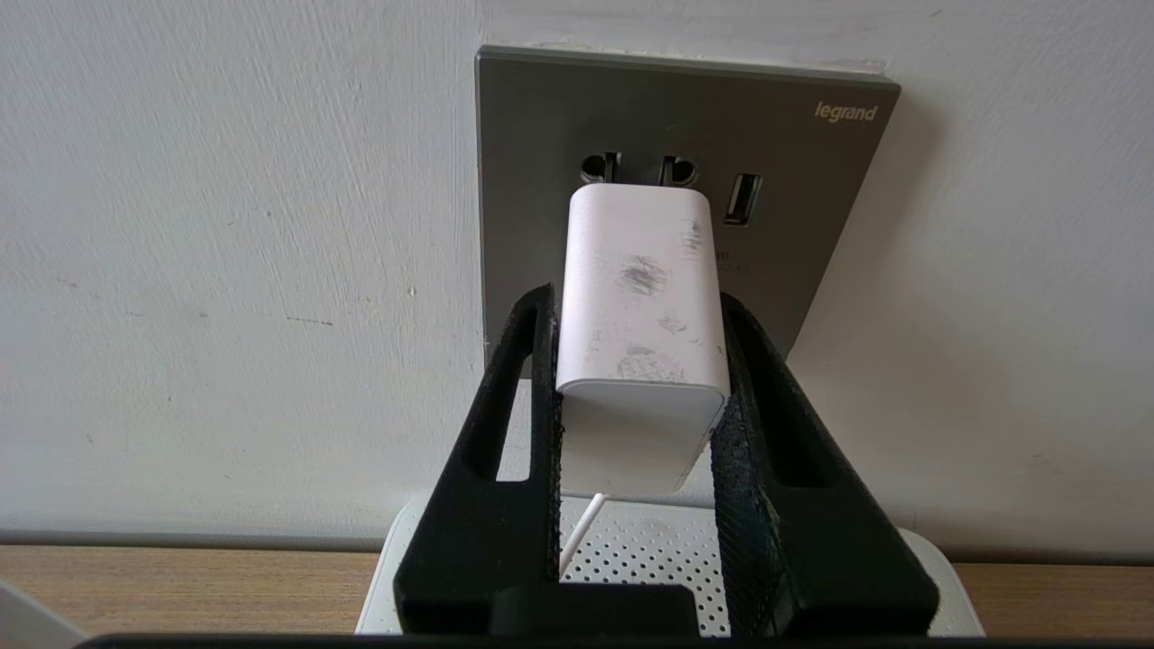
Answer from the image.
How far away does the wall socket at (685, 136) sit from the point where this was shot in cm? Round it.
Depth: 13 centimeters.
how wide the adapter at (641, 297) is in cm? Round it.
3 centimeters wide.
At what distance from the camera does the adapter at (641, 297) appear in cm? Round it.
Somewhere near 11 centimeters.
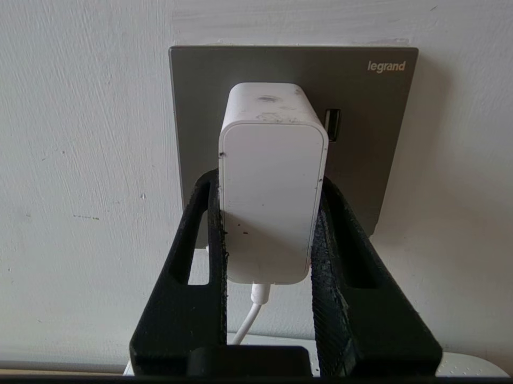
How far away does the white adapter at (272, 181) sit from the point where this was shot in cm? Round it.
Depth: 10 centimeters.
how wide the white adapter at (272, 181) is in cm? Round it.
3 centimeters wide.
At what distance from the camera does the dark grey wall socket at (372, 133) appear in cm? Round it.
Somewhere near 14 centimeters.
